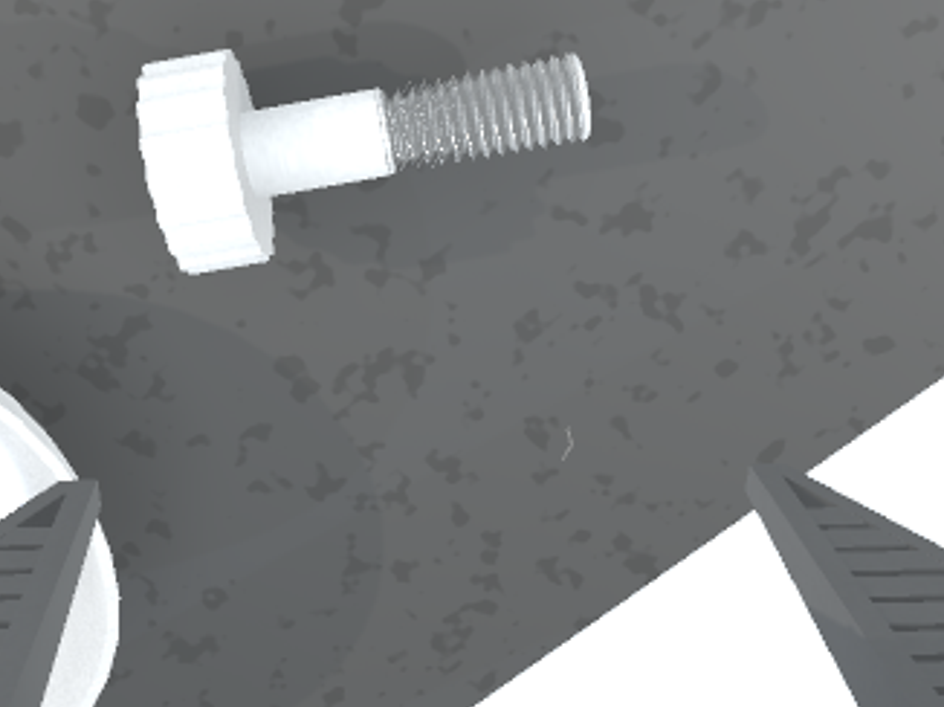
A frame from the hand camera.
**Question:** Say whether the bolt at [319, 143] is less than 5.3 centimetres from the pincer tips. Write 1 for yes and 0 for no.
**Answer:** 0

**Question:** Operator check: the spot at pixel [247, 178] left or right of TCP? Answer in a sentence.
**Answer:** To grasp the spot at pixel [247, 178], the jaws have to slide left.

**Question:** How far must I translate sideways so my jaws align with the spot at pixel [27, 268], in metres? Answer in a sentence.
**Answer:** The lateral offset of the spot at pixel [27, 268] from the gripper fingertips is 0.093 metres to the left.

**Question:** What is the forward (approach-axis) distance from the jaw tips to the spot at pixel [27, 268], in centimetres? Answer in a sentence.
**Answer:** The fingertips would draw level with the spot at pixel [27, 268] after a forward move of 13.9 centimetres.

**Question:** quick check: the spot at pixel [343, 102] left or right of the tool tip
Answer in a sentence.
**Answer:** Relative to my fingers, the spot at pixel [343, 102] is on my left.

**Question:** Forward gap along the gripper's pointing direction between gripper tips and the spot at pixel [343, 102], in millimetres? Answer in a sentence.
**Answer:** Ignoring sideways offset, the spot at pixel [343, 102] is ahead of the fingertips along the gripper's pointing direction by 111 millimetres.

